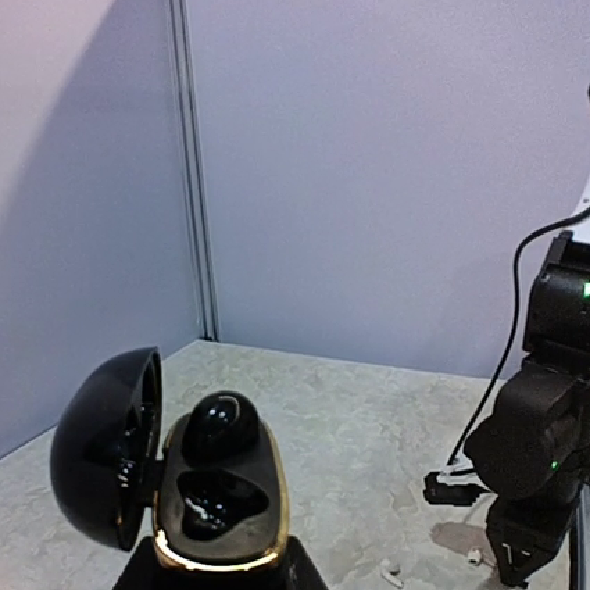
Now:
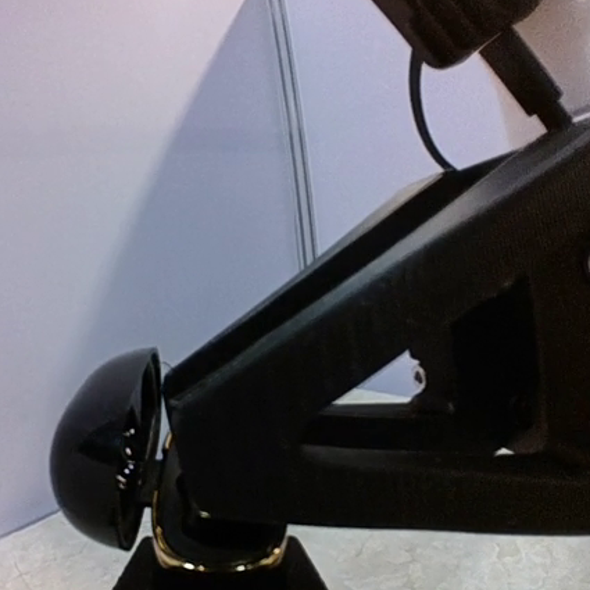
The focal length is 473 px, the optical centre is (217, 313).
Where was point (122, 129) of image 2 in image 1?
[7, 91]
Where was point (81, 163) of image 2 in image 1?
out of view
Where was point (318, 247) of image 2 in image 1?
[207, 207]
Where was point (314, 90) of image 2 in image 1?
[206, 51]
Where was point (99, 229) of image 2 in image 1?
out of view
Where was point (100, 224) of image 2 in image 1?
out of view
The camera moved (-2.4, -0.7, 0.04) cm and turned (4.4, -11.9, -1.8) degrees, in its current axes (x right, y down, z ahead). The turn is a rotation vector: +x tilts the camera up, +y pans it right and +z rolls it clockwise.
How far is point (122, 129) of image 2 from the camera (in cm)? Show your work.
Same point in image 1: (7, 91)
Lens distortion: too large to triangulate
Depth ≈ 65.5 cm
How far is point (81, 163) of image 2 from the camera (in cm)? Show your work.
Same point in image 1: out of view, so can't triangulate
Depth ≈ 61.3 cm
